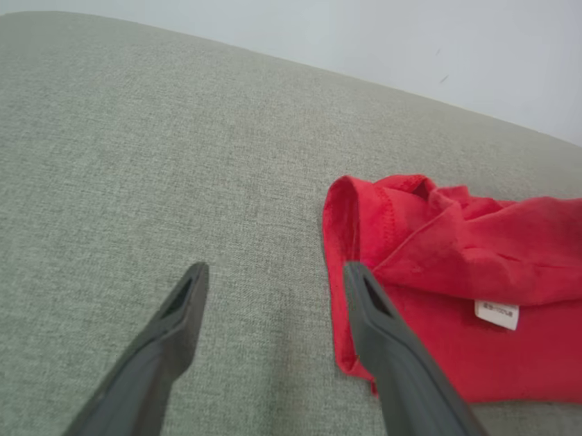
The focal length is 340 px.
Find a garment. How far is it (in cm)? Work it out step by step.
Position in the image: (544, 254)
Opposite edges: (515, 398), (523, 201)
Apparent size = √((523 − 515)² + (398 − 201)²) = 197 px
Real size ≈ 9.4 cm
Distance from the camera = focal length × real size ÷ apparent size = 340 × 9.4 ÷ 197 = 16.2 cm
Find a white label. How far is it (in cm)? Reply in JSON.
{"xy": [497, 312], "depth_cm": 15.5}
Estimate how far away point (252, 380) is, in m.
0.131
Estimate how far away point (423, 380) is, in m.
0.066
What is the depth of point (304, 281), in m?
0.157
